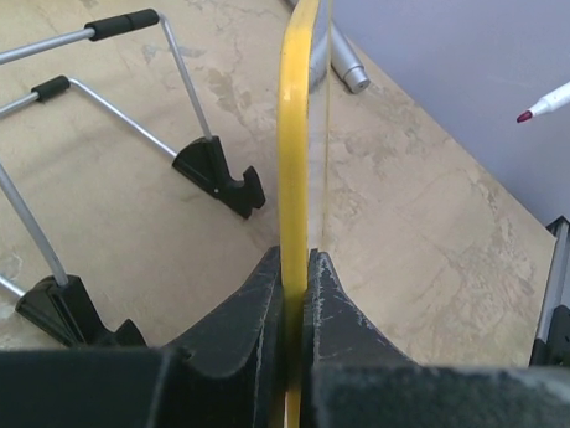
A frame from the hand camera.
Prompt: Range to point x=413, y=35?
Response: Estimated at 0.661 meters.

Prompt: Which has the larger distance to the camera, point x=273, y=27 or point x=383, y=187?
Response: Point x=273, y=27 sits farther back.

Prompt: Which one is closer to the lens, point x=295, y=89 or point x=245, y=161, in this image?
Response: Point x=295, y=89 is nearer.

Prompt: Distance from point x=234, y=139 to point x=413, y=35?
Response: Best guess: 0.375 meters.

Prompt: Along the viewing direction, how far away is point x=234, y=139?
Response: 0.428 meters from the camera.

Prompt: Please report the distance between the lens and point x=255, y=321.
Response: Point x=255, y=321 sits about 0.098 meters away.

